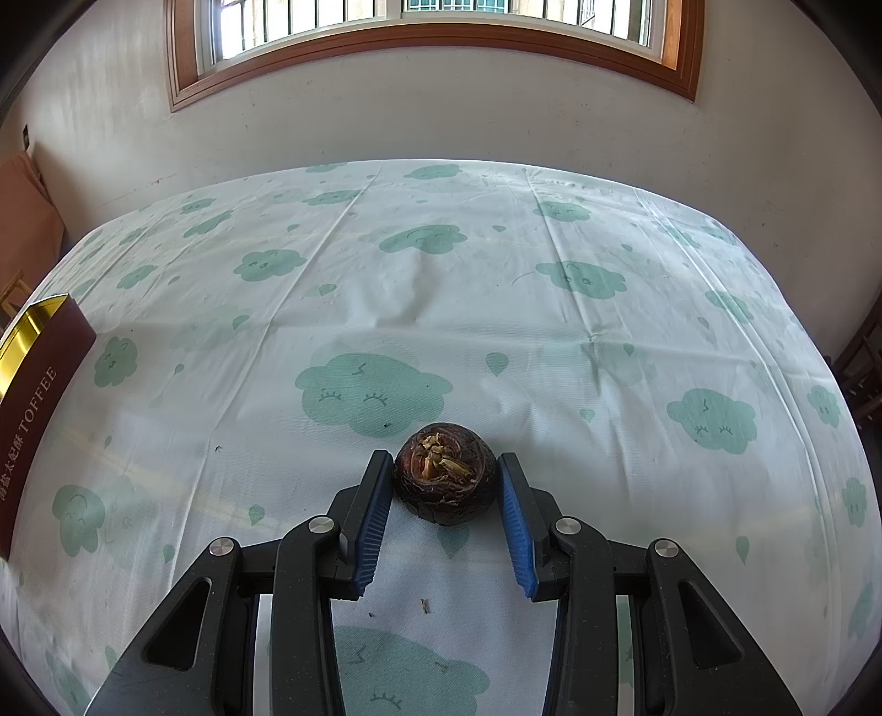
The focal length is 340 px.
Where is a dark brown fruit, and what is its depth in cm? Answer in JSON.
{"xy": [445, 476], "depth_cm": 10.5}
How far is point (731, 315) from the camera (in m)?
0.204
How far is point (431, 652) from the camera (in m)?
0.083
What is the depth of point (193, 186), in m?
0.825
